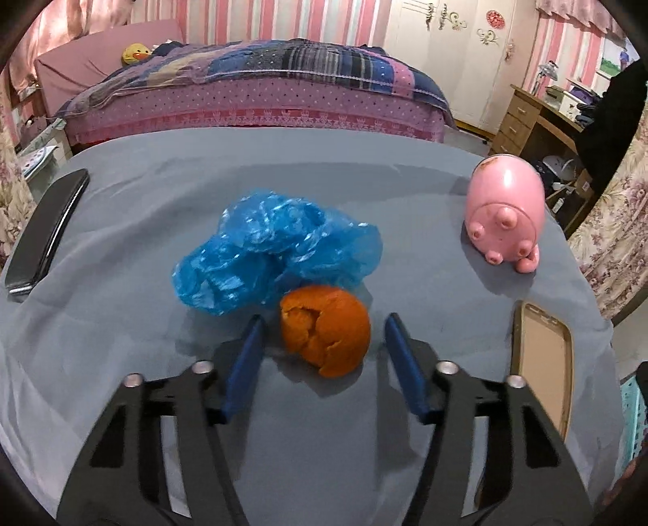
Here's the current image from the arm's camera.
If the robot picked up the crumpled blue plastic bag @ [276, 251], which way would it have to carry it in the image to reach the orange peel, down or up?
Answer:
down
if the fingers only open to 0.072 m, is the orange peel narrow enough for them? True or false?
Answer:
true
